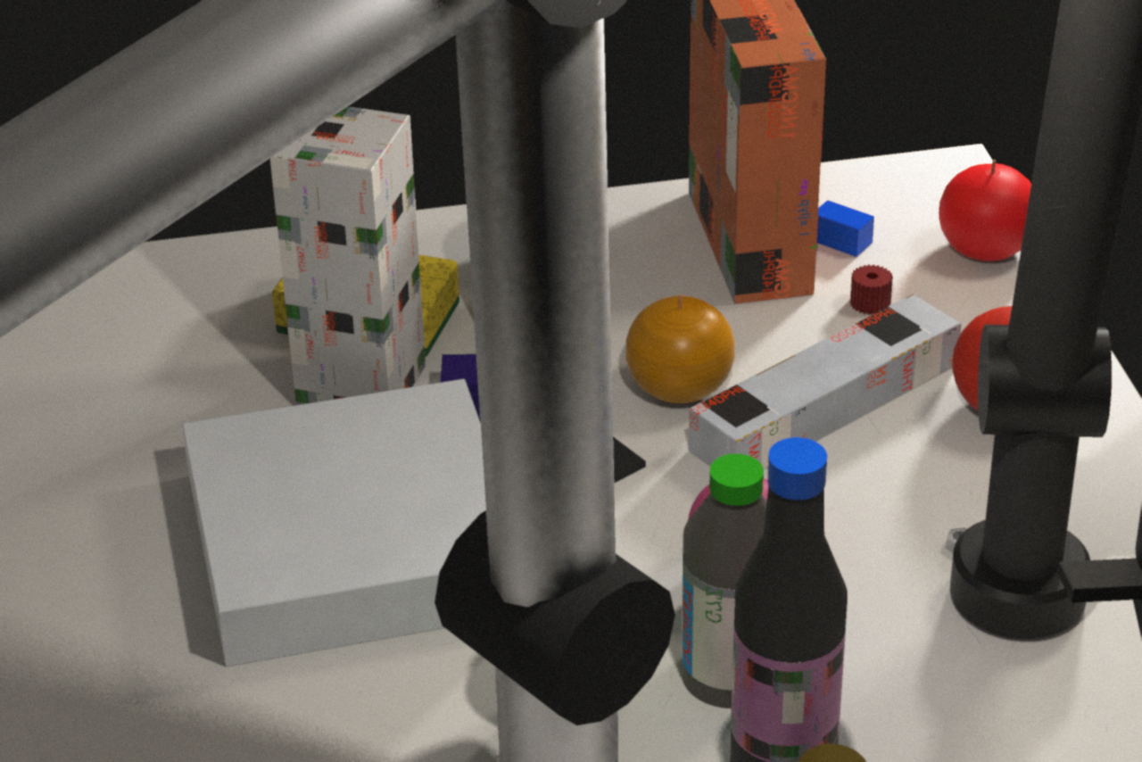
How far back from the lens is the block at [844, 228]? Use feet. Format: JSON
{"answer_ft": 6.0}

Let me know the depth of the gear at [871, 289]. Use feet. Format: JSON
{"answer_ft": 5.7}

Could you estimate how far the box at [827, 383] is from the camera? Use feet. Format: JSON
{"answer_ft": 5.4}

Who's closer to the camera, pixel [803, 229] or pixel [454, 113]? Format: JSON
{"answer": "pixel [803, 229]"}

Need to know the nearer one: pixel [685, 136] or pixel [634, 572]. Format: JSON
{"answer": "pixel [634, 572]"}

